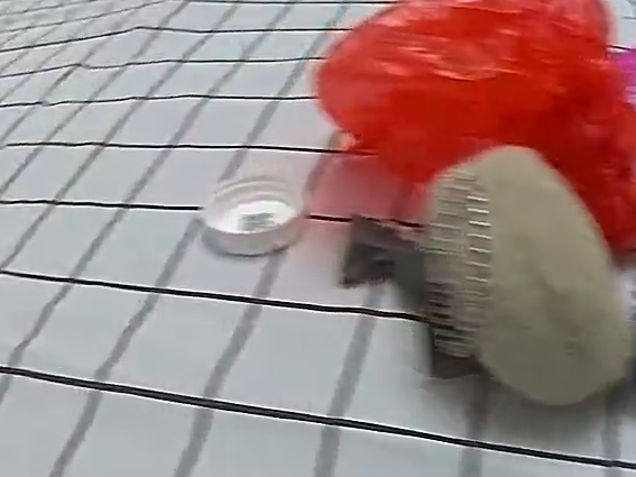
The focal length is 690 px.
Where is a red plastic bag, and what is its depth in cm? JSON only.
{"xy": [497, 55], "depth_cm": 19.6}
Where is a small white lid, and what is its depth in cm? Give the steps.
Pixel: (254, 212)
Edges: (203, 222), (301, 206)
Apparent span = √((301 - 203)² + (222 - 206)²) = 99 px
Actual span ≈ 3.9 cm
Depth = focal length × actual span / apparent span = 690 × 3.9 / 99 = 27.2 cm
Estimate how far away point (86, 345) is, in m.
0.218
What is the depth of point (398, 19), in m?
0.226
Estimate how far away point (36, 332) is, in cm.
22.3
